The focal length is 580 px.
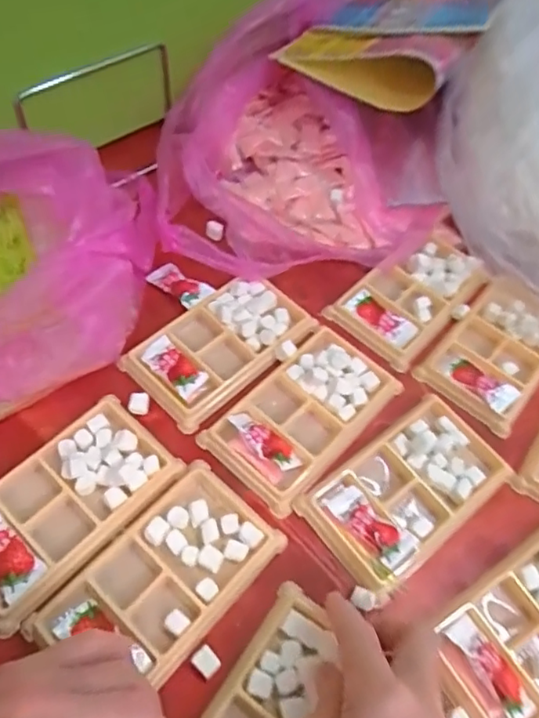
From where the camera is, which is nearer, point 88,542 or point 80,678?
point 80,678

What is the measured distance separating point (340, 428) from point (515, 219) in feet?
0.738

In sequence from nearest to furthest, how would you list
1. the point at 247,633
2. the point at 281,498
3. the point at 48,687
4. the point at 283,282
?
the point at 48,687, the point at 247,633, the point at 281,498, the point at 283,282

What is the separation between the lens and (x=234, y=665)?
0.331m

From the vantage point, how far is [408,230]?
51.6 centimetres

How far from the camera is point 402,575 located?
0.361 metres

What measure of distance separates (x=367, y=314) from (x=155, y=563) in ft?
0.806

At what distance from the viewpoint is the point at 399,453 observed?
404 millimetres

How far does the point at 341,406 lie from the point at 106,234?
8.54 inches

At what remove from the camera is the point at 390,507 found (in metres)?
0.384

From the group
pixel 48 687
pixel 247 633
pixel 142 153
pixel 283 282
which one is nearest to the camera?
pixel 48 687

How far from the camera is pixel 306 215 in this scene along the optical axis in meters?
0.523

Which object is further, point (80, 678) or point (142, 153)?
point (142, 153)

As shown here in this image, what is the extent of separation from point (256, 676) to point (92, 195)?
0.348 m

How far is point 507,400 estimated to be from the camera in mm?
425

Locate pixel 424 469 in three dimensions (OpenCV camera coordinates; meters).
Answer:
(0.106, 0.075, 0.396)

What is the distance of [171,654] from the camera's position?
325mm

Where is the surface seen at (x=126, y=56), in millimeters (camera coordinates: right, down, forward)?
(-128, -272, 515)

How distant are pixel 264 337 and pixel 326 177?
0.628 feet

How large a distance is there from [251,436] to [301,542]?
76mm

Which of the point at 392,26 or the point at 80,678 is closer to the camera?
the point at 80,678

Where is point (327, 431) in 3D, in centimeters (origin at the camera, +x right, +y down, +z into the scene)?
(4.2, 5.2, 41.8)

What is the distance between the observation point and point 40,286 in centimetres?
41.0
